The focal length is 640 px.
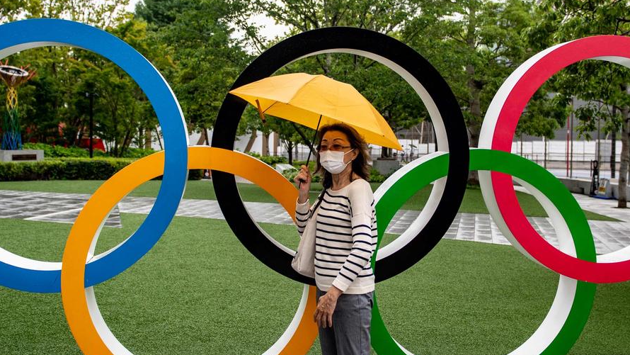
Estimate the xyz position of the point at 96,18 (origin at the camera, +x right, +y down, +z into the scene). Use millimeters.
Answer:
(-12852, -9333, 38313)

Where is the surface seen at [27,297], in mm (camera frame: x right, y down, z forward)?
(-3685, 1547, 8301)

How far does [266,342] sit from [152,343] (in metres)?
1.18

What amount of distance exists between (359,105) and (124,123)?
3527cm

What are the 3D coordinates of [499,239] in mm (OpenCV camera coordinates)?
(3948, 1333, 13662)

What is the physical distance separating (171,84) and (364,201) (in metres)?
29.5

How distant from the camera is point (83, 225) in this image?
462 cm

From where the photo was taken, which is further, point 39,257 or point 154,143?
point 154,143

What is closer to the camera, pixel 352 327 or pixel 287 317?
pixel 352 327

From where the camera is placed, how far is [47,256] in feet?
36.6

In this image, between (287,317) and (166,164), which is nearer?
(166,164)

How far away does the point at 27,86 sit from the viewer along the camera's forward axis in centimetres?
3534

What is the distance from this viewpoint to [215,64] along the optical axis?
2081 centimetres

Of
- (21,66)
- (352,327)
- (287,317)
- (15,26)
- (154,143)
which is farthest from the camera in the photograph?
(154,143)

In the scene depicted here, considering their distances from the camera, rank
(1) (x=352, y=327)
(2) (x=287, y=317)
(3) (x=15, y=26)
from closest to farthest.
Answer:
(1) (x=352, y=327) → (3) (x=15, y=26) → (2) (x=287, y=317)

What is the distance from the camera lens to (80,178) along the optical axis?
29.9m

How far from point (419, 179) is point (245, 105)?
1.43 meters

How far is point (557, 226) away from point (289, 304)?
13.2ft

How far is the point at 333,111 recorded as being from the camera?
3.87 metres

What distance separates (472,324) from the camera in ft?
24.7

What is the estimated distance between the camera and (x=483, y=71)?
24.7 meters

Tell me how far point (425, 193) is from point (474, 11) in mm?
7264

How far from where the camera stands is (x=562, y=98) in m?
10.6
